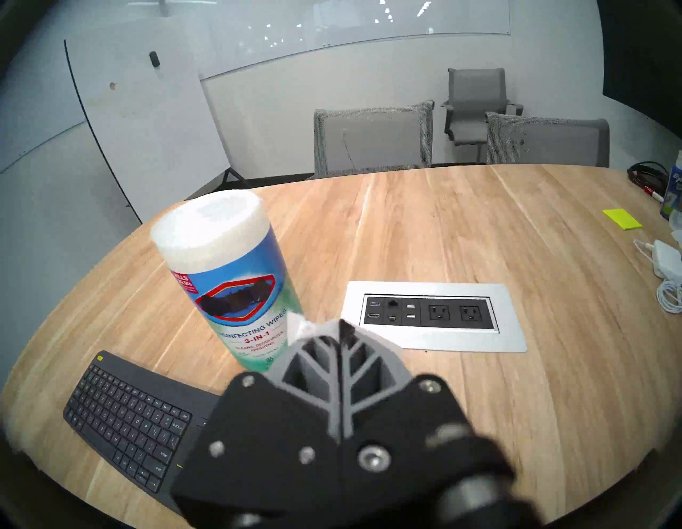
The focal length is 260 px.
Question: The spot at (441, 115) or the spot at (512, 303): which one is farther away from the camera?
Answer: the spot at (441, 115)

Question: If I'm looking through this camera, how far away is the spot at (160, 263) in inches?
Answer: approx. 23.4 inches

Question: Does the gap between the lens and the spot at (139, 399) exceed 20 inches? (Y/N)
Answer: N

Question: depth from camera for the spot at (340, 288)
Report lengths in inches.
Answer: approx. 17.0 inches

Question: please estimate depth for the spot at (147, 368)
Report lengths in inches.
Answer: approx. 14.1 inches

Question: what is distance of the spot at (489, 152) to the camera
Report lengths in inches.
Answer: approx. 29.5 inches

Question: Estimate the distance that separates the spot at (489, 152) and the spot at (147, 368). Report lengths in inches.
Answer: approx. 39.1 inches

